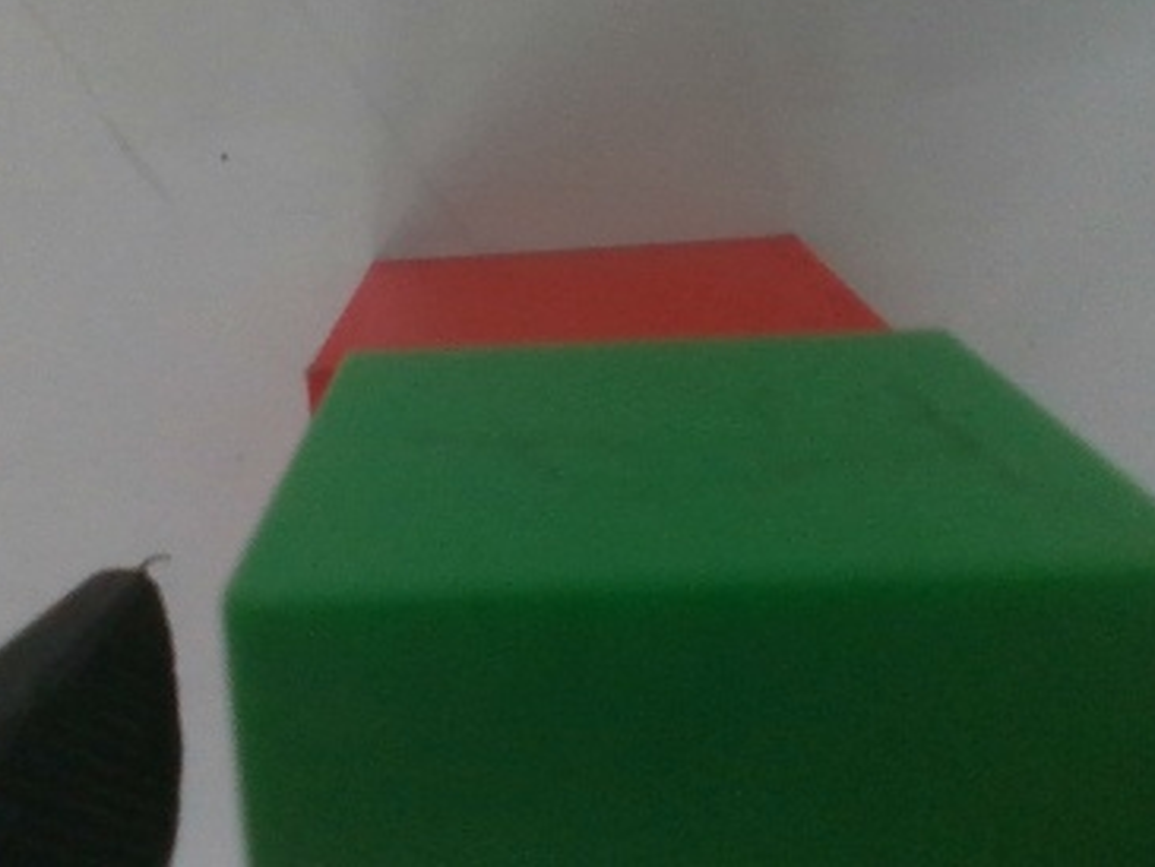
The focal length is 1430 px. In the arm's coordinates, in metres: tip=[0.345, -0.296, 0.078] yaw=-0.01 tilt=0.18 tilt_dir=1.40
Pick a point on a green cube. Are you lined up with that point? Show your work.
Green cube: at (713, 602)
Spot straight below the gripper: (592, 442)
Gap right in the picture ≈ 0.003 m
Gap up in the picture ≈ 0.020 m (measured parallel to the ground, though from here the point appears below the landing spot)
Picture right, in the arm's axes = (cos(yaw), sin(yaw)) = (cos(-0.01), sin(-0.01)) = (1.000, -0.010)
Picture up, in the arm's axes = (-sin(yaw), cos(yaw)) = (0.010, 1.000)
Move = gap right × picture right + gap up × picture up = 0.003 × (1.000, -0.010) + 0.020 × (0.010, 1.000) = (0.003, 0.020) m
New position = tip + move = (0.345, -0.296) + (0.003, 0.020) = (0.348, -0.276) m
Distance to move = √(0.003² + 0.020²) = 0.02022 m
Lined up (within 0.02 m)? 0.02022 ≥ 0.02, so no
